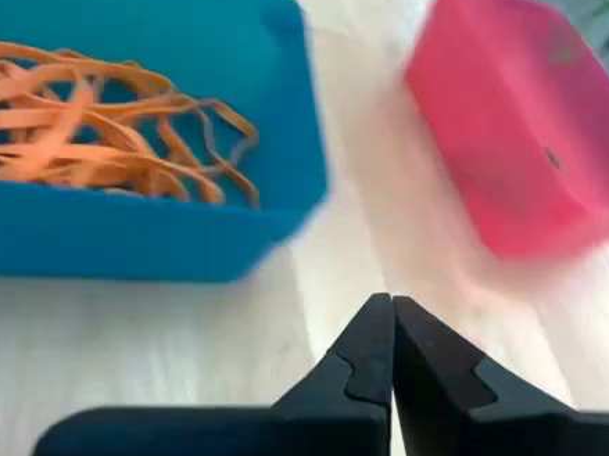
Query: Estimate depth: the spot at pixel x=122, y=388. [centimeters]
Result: Around 16.2 cm.
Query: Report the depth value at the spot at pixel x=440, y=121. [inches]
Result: I'd say 11.3 in.
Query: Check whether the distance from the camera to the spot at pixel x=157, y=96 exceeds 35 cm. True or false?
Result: false
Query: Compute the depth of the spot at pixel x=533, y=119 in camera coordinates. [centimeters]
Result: Roughly 34.6 cm from the viewpoint.
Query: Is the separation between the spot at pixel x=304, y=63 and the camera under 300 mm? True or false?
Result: true
